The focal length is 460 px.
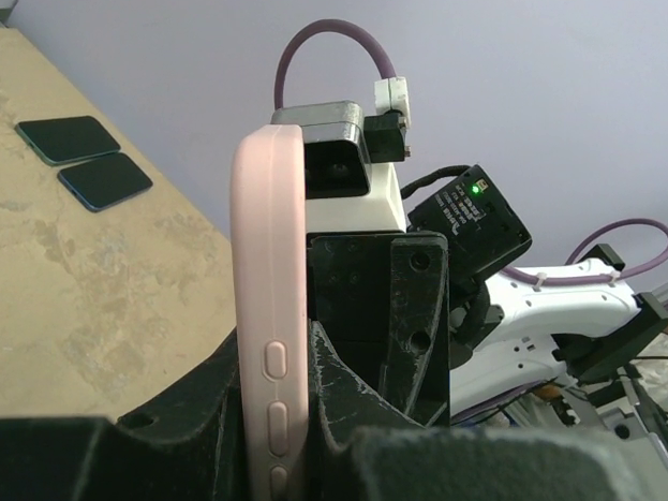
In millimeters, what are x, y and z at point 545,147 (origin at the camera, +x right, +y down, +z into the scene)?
(315, -154, 707)

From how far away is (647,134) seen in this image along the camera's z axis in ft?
2.25

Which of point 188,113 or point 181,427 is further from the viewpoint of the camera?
point 188,113

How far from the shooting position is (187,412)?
0.250 ft

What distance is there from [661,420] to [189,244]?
2.405ft

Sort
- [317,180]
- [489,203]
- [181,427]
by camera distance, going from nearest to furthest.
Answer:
[181,427] < [317,180] < [489,203]

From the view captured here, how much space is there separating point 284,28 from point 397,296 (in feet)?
1.99

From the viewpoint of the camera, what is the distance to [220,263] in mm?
734

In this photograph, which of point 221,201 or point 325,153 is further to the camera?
point 221,201

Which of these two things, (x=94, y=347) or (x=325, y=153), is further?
(x=94, y=347)

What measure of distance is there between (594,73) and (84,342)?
2.416 ft

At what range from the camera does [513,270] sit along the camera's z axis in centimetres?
38.9

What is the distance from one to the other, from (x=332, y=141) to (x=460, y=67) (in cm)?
56.6

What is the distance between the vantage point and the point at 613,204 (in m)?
0.73

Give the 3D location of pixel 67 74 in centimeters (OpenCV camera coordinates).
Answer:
(-44.5, -29.3, 73.7)

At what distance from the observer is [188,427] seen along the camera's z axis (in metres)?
0.07

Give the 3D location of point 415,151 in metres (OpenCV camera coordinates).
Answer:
(0.126, -0.154, 0.730)

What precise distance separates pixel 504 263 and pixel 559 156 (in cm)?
49.7

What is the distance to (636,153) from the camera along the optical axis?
2.286 ft

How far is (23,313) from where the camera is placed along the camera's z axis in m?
0.42

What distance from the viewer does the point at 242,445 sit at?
0.09 meters

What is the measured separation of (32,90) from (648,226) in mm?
942

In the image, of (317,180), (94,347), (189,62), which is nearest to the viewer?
(317,180)
